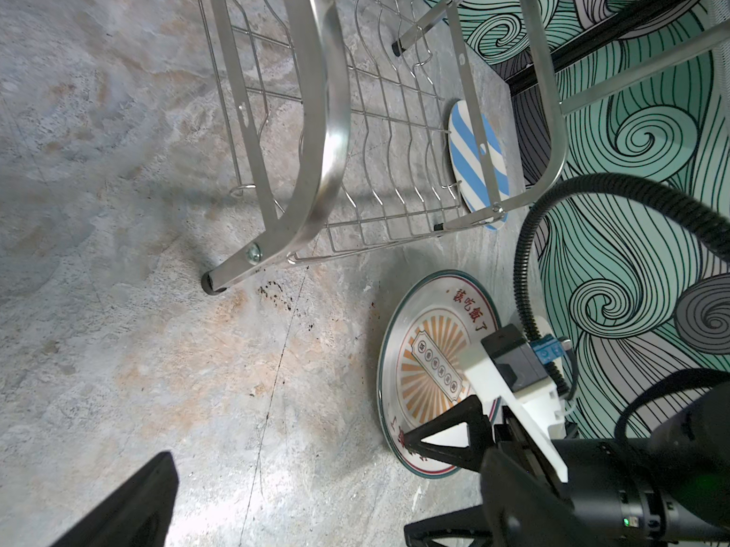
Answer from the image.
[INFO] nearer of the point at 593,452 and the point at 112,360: point at 112,360
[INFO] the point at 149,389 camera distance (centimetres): 16.9
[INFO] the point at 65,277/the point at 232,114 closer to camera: point at 65,277
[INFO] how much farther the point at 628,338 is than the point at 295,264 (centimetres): 41.9
